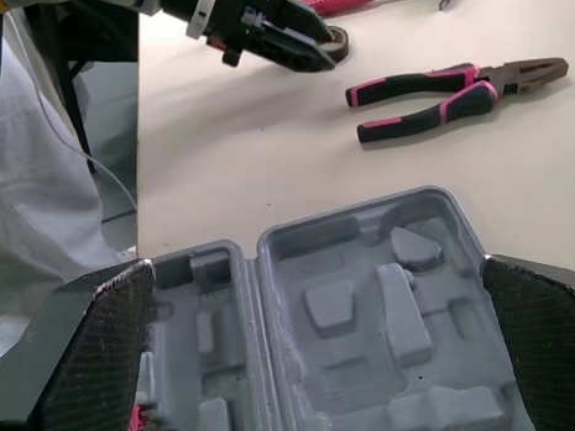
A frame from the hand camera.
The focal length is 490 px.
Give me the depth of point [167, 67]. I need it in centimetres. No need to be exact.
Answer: 47 centimetres.
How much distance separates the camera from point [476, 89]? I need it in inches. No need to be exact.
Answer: 13 inches.
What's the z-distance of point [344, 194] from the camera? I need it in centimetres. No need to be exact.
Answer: 32 centimetres.
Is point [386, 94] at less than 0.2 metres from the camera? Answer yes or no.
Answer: No.
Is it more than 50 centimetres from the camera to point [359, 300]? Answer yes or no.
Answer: No.
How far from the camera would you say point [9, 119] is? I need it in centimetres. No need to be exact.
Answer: 61 centimetres.
